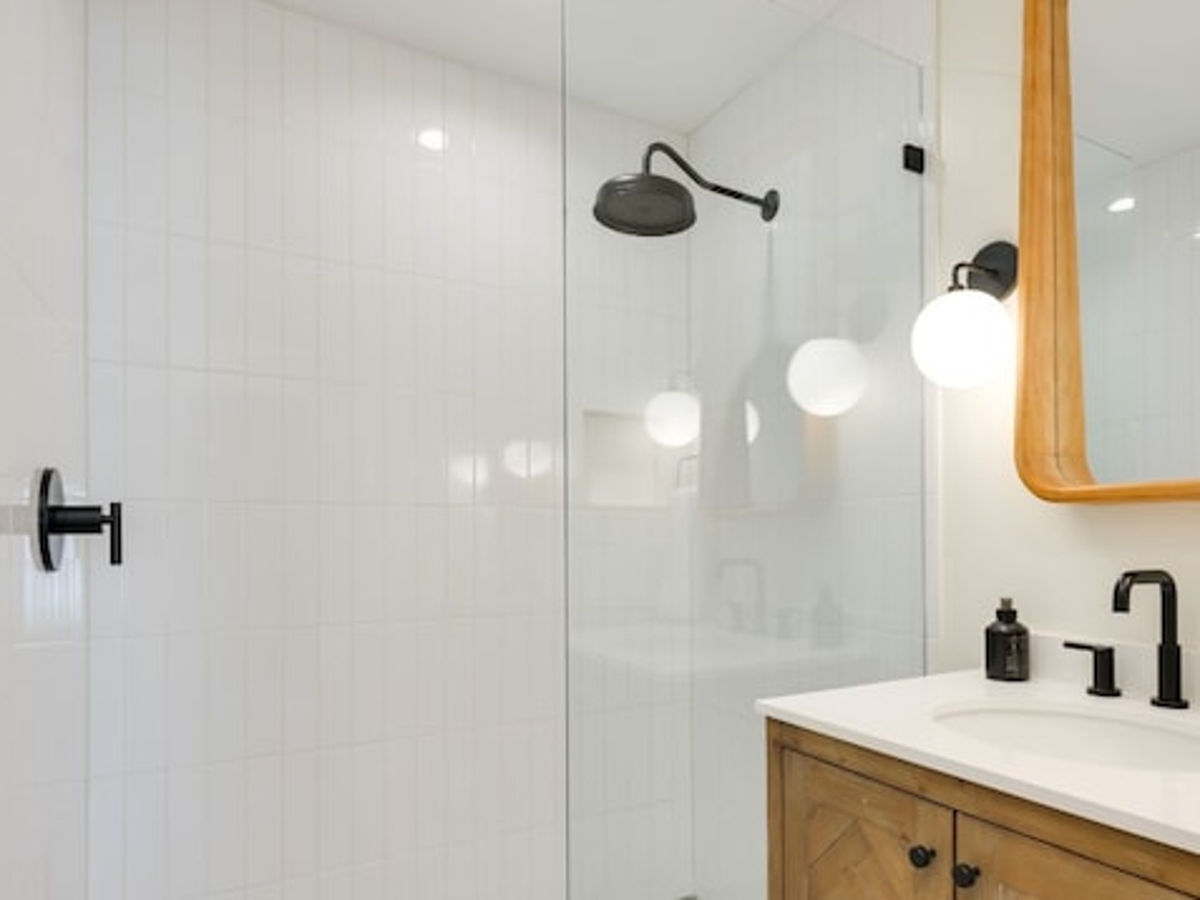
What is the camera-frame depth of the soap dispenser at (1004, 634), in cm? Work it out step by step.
Opposite edges: (1007, 597), (1006, 682)
Real size across the view ≈ 16.4 cm
Size in the image = sqrt((1007 - 1006)^2 + (682 - 597)^2) = 85 px
Focal length ≈ 760 px
Depth = focal length * real size / size in the image = 760 * 16.4 / 85 = 146.6 cm
